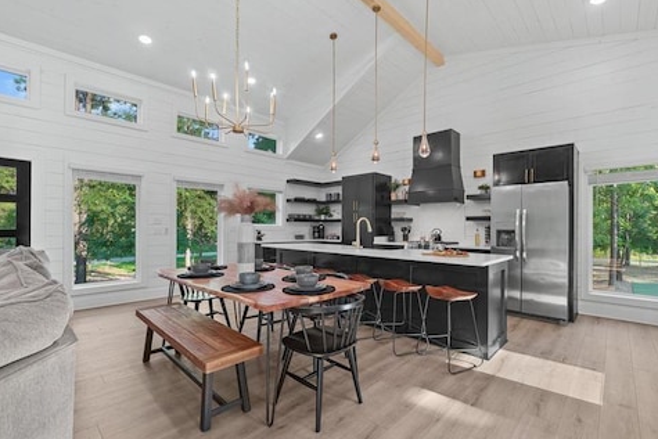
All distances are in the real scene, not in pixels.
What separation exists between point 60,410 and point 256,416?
1.18 m

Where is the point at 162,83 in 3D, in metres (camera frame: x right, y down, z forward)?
(-2.67, -2.21, 5.83)

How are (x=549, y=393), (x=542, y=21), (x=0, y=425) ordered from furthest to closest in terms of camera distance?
(x=542, y=21) → (x=549, y=393) → (x=0, y=425)

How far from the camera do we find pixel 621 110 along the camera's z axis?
4332 millimetres

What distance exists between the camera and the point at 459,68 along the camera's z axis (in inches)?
234

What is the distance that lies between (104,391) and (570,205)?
526 cm

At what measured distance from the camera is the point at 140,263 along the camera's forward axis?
18.6ft

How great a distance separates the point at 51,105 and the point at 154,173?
1469mm

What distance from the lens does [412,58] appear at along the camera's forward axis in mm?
6034

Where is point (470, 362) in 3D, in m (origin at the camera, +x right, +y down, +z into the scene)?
(1.30, 1.30, 2.99)

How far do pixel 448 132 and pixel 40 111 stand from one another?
19.1 ft

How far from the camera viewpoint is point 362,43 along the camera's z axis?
5.52m

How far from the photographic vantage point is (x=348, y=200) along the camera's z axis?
281 inches

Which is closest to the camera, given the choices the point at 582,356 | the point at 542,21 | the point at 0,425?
the point at 0,425

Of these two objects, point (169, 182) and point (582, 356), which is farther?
point (169, 182)

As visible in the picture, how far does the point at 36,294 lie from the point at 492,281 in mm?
3247

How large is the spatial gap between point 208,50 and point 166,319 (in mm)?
4037

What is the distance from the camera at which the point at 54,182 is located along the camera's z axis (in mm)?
4899

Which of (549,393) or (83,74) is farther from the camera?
(83,74)

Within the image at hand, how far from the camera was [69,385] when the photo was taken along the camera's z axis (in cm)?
145

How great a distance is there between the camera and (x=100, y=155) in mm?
5252

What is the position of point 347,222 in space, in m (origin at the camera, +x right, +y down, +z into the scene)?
(0.42, 0.07, 7.17)

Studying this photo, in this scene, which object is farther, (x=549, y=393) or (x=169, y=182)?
(x=169, y=182)
